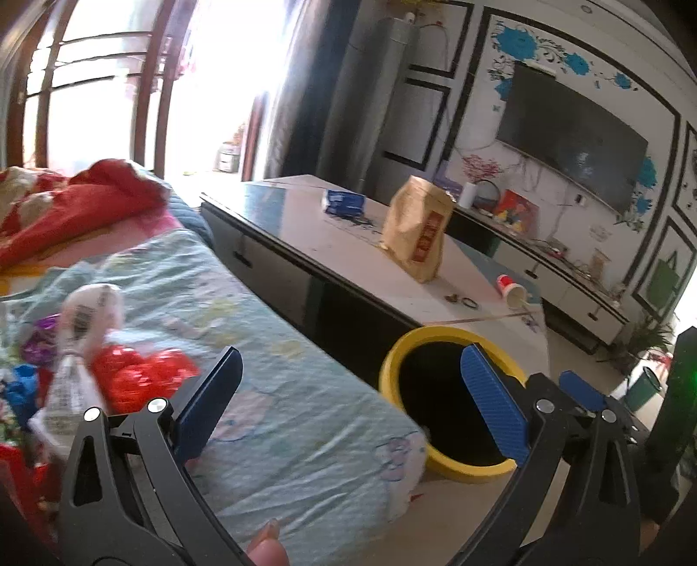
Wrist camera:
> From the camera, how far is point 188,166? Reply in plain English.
The distance from the camera to point 188,166 comes out to 217.2 cm.
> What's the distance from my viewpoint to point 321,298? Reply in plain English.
The estimated depth of point 321,298 from the camera is 70.6 cm.
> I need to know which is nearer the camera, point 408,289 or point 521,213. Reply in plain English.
For point 408,289 versus point 521,213, closer to the camera is point 408,289.
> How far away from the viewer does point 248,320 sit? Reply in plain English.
Point 248,320 has a depth from the camera of 26.8 cm.
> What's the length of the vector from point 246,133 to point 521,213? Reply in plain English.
The segment joining point 246,133 and point 521,213 has a length of 217.6 cm.
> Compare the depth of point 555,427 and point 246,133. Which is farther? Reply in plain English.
Measured from the camera, the farther of point 555,427 and point 246,133 is point 246,133.
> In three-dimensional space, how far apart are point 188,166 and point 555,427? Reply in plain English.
The real-world distance between point 188,166 and point 555,427 is approximately 293.0 cm.
